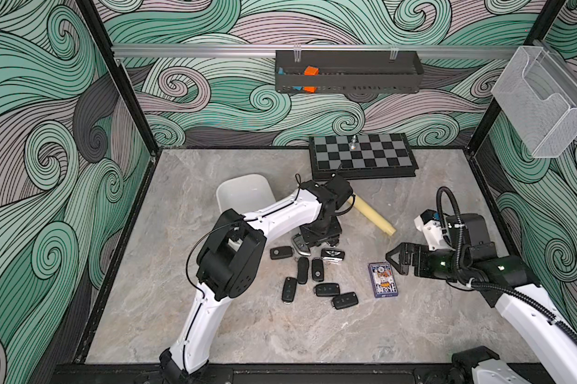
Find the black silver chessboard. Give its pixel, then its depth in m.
(342, 156), 1.163 m
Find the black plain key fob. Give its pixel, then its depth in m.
(303, 262), 0.936 m
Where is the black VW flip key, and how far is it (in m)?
(318, 268), 0.925 m
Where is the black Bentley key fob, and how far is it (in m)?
(328, 254), 0.952 m
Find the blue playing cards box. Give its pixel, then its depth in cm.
(381, 273), 90.3 cm
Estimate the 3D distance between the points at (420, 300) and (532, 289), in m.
0.402
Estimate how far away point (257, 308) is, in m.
0.866
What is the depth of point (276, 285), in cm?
90.4
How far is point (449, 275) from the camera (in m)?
0.648
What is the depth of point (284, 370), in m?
0.778
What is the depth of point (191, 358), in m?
0.620
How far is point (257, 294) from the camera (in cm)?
89.0
